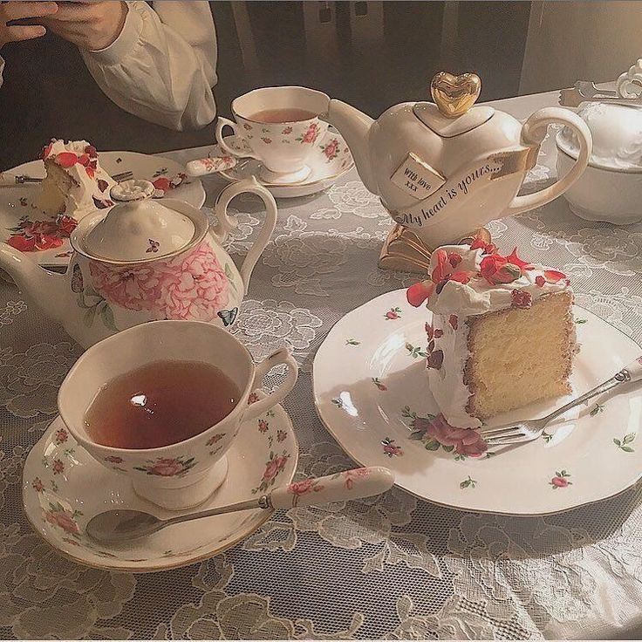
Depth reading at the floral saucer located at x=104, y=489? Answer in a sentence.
Its depth is about 58.2 cm.
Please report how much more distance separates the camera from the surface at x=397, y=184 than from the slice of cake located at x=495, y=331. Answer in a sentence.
Depth difference is 10.7 cm.
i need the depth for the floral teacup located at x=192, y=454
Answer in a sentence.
The floral teacup located at x=192, y=454 sits about 53.3 cm away.
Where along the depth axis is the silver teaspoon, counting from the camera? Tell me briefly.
Maybe 53.9 cm.
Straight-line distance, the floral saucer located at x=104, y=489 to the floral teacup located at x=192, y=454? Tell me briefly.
roughly 7.9 cm
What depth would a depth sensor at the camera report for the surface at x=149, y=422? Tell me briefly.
Somewhere near 57.0 cm.
